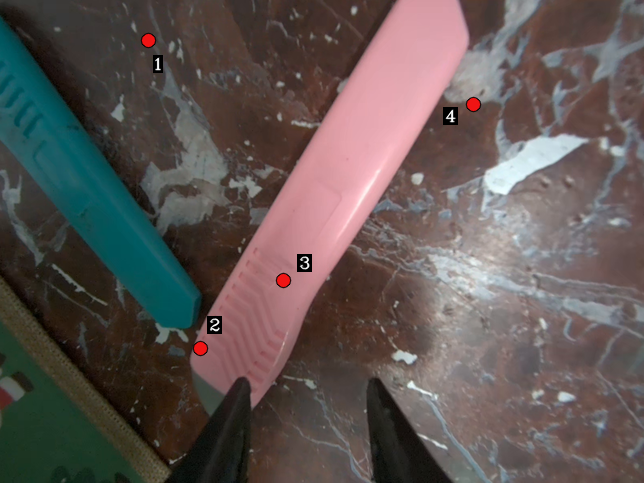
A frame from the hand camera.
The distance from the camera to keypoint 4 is 84 millimetres.
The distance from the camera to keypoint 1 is 94 millimetres.
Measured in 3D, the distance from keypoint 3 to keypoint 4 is 79 millimetres.
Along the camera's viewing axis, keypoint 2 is 101 millimetres out.
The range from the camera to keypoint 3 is 92 millimetres.
